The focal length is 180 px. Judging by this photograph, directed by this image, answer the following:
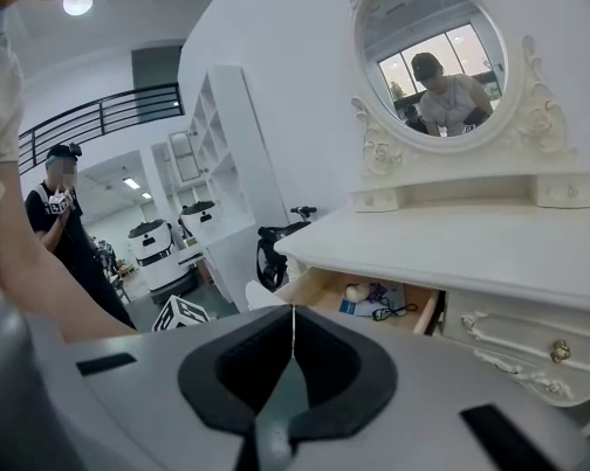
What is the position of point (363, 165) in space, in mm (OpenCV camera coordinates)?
(272, -276, 639)

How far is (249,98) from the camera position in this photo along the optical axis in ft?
3.436

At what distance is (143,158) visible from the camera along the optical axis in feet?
7.694

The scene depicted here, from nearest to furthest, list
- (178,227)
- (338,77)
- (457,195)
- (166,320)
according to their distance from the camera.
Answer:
(166,320)
(457,195)
(338,77)
(178,227)

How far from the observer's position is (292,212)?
109.6cm

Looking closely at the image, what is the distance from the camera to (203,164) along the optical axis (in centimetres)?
176.9

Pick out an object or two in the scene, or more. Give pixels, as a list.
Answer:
- dark cord [389, 309]

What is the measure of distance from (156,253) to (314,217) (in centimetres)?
216.3

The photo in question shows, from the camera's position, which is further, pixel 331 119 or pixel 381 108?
pixel 331 119

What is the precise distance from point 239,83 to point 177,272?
90.74 inches

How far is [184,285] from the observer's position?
2.145 m

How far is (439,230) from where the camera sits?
326 millimetres

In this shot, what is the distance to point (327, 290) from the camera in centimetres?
49.6

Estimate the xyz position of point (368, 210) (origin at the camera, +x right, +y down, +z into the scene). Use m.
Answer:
(0.254, -0.083, 0.581)

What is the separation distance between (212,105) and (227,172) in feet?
2.153

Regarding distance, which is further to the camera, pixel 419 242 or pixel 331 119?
pixel 331 119

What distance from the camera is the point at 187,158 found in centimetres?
168.1

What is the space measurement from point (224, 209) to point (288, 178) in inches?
38.39
